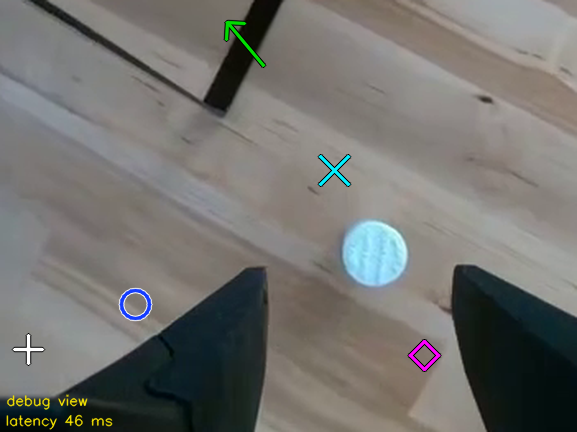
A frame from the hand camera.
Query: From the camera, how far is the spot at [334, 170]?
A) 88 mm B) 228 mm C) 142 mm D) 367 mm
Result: B)
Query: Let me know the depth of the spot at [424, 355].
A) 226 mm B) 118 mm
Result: A)
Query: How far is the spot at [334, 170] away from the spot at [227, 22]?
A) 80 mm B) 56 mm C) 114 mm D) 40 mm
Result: A)
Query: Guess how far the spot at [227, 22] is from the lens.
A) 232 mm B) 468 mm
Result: A)
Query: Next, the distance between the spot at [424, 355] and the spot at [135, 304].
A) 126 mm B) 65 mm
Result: A)
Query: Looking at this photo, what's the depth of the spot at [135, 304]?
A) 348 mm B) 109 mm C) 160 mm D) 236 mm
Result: D)
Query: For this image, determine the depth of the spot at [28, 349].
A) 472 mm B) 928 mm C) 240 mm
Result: C)
